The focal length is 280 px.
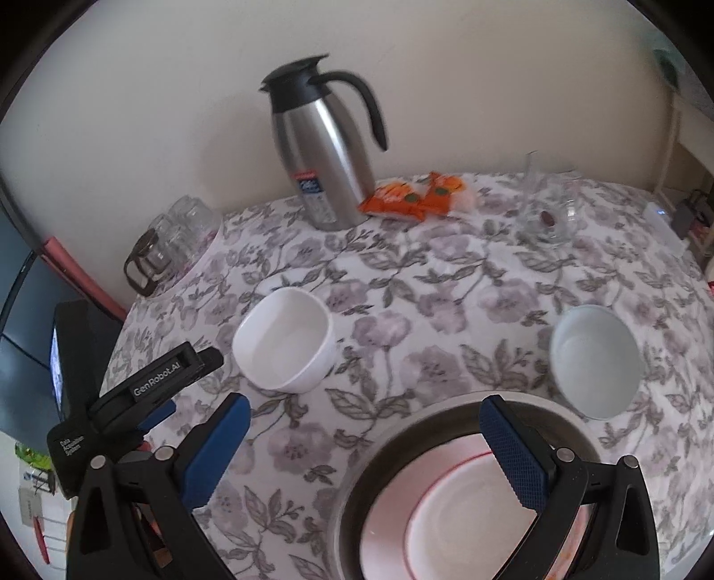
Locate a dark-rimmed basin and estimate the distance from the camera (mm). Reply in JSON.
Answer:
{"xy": [384, 446], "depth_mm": 189}

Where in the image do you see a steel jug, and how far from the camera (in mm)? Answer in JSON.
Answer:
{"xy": [326, 147], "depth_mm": 319}

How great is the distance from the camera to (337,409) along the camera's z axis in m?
0.277

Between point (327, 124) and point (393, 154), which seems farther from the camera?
point (393, 154)

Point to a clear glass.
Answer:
(549, 210)

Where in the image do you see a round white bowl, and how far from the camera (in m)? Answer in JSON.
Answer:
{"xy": [596, 362], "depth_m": 0.202}

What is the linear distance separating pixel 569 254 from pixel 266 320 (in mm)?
409

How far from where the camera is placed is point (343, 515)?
0.545 ft

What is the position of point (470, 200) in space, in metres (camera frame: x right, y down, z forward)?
(0.157, -0.165, 0.350)

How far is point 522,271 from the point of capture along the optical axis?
0.301 m

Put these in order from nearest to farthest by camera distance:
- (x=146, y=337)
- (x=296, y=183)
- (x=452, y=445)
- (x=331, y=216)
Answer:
1. (x=452, y=445)
2. (x=296, y=183)
3. (x=331, y=216)
4. (x=146, y=337)

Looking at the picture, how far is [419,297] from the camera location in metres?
0.322

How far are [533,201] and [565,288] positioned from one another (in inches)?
4.59

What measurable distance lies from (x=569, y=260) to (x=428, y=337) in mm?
231

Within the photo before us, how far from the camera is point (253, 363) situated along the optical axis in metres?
0.296

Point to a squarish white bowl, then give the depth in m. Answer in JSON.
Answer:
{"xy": [286, 339], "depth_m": 0.333}

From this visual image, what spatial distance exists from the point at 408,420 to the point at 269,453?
17.3cm

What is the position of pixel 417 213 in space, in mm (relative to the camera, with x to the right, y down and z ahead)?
(81, -146, 372)

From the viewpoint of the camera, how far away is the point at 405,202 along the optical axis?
0.374 metres

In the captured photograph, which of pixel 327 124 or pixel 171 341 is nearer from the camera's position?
pixel 327 124

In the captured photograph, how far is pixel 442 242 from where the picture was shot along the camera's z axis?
0.347m

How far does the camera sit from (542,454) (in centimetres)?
6.3
